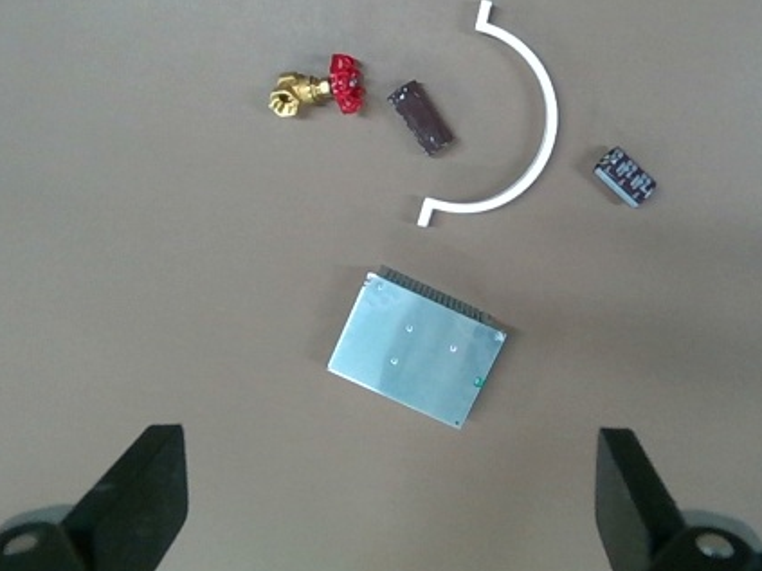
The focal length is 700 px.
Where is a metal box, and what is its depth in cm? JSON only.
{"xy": [417, 350], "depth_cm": 60.7}
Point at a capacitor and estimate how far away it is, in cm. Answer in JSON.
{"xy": [420, 117], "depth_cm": 59.1}
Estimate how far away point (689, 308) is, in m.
0.62
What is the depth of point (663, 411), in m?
0.64
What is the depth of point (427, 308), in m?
0.60
